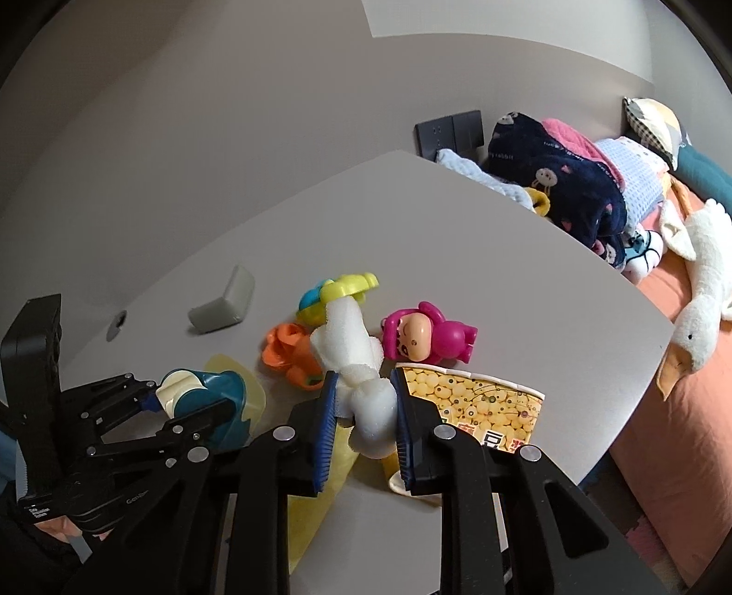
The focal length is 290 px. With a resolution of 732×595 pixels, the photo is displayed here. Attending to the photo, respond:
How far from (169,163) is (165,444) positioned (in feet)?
1.205

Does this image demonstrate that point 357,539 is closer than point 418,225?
Yes

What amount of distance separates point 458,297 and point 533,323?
0.068m

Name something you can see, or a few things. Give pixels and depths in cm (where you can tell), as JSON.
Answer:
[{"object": "yellow printed paper cup", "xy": [481, 404], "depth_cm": 15.5}, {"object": "plush goose", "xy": [703, 303]}, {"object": "white foam scrap", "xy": [360, 367], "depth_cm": 11.7}]

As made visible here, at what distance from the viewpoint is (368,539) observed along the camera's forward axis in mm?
128

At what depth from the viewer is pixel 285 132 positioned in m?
0.359

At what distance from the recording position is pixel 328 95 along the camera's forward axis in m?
0.348

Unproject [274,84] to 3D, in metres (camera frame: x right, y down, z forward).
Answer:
(-0.127, -0.302, 0.301)

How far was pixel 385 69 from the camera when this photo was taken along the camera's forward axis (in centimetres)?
35.2

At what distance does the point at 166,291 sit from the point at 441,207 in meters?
0.406

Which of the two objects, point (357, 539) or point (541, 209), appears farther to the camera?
point (541, 209)

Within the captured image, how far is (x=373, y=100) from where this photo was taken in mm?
384

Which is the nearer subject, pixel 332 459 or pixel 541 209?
pixel 332 459

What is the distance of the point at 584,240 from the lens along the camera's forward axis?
34.8cm

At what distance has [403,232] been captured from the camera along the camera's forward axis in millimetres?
304

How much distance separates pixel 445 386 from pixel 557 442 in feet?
0.298

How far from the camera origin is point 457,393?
16.4cm

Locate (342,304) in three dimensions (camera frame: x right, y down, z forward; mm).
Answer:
(-12, 3, 141)
